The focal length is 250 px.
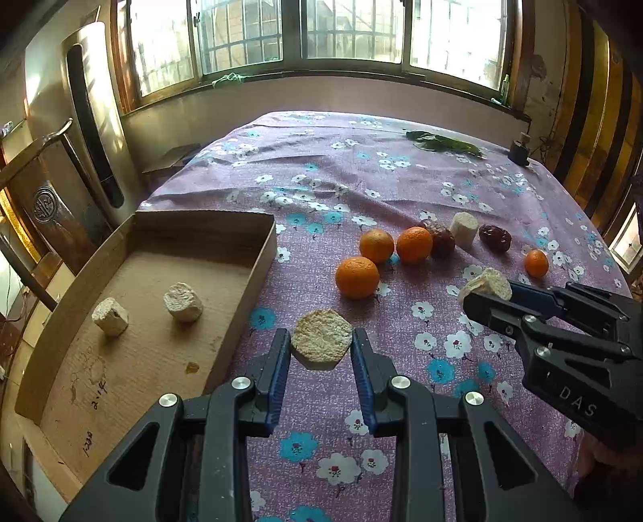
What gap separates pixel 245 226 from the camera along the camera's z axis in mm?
233

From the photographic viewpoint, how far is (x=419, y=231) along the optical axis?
8.32 inches

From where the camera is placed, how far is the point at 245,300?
0.559 feet

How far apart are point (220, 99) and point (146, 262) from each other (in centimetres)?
140.0

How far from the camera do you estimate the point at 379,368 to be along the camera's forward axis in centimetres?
8.7

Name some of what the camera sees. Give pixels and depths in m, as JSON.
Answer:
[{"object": "purple flowered desk cloth", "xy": [362, 169], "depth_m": 0.358}]

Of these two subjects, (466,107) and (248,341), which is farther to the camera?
(466,107)

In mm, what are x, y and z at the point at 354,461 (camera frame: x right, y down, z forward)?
(21, 119, 120)

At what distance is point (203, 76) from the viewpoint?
108.9cm

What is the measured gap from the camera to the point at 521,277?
0.707ft

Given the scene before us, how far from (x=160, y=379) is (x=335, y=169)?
1.126 feet

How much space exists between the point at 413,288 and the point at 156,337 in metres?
0.229

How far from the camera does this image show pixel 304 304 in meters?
0.201

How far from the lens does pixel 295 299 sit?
205 millimetres

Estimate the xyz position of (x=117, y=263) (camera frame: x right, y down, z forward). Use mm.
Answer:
(-248, -9, 225)

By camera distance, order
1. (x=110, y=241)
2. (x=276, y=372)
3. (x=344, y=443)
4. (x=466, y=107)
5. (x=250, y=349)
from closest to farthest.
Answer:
(x=276, y=372) < (x=344, y=443) < (x=250, y=349) < (x=110, y=241) < (x=466, y=107)

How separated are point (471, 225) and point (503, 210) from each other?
0.148 metres

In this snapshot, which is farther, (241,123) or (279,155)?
(241,123)
